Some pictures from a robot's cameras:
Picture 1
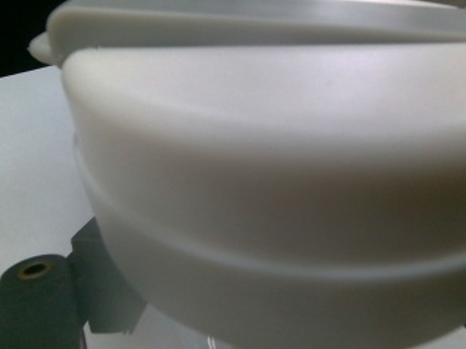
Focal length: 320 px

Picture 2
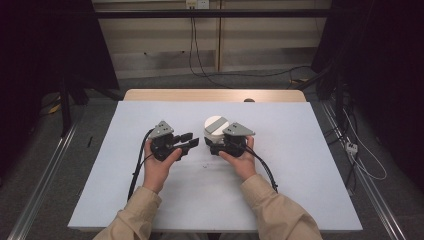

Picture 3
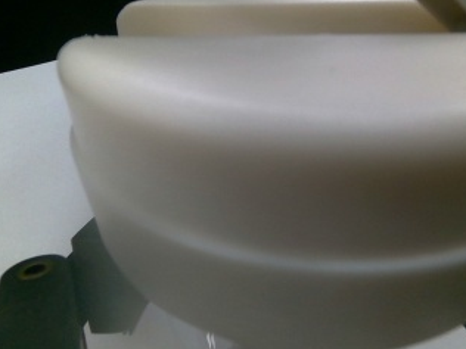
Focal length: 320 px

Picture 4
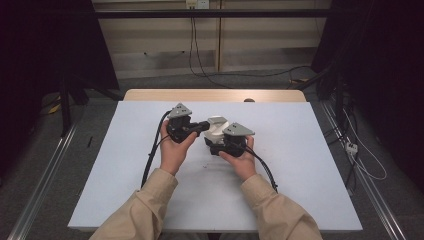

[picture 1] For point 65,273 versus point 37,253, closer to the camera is point 65,273.
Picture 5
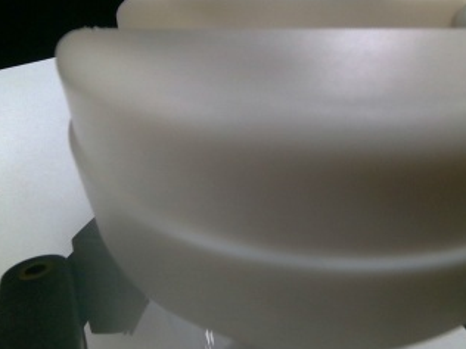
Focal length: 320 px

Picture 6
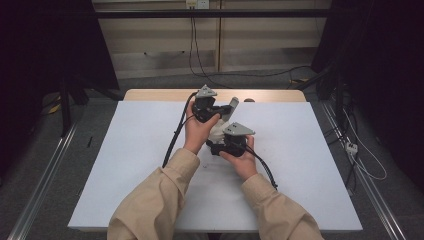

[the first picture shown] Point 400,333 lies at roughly 6.1 cm from the camera.
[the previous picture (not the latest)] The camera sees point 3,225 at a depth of 17.8 cm.
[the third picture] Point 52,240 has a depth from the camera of 17.1 cm.
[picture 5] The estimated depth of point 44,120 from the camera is 27.4 cm.
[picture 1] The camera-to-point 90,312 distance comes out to 7.2 cm.
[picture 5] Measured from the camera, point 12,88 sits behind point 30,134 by 7.1 cm.
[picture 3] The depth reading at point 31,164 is 22.6 cm.
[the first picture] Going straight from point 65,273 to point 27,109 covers 29.4 cm.
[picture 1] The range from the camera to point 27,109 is 30.1 cm.
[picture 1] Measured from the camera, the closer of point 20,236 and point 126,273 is point 126,273.
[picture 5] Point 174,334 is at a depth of 12.9 cm.
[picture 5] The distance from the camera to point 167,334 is 12.8 cm.
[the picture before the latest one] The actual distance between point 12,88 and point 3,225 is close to 20.6 cm.
